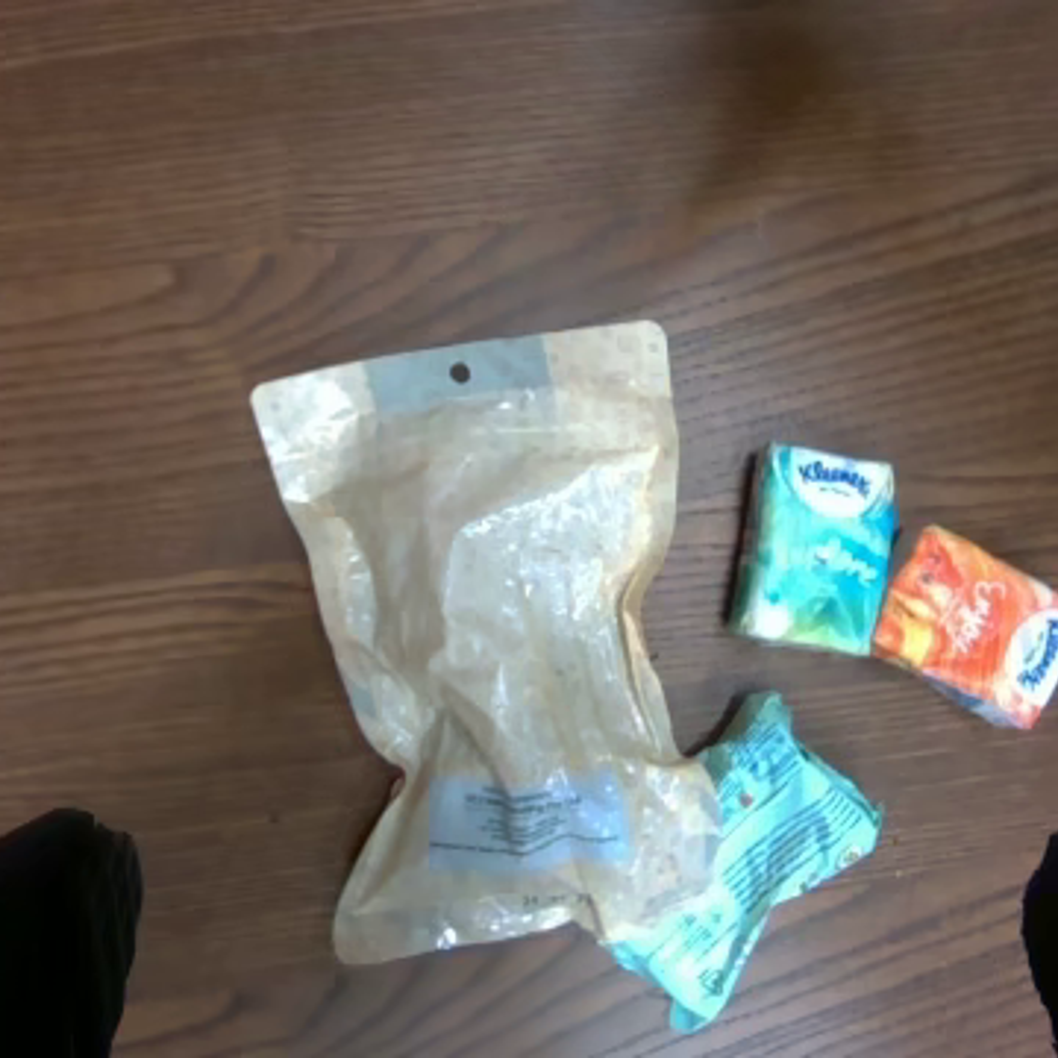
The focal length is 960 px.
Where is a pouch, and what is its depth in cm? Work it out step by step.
Pixel: (498, 648)
Edges: (456, 347), (529, 933)
Apparent size = √((529 - 456)² + (933 - 347)²) = 591 px
Physical size ≈ 21.4 cm
Depth = focal length × physical size / apparent size = 960 × 21.4 / 591 = 34.8 cm
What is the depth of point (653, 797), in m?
0.34
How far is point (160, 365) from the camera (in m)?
0.37
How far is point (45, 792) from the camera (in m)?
0.36
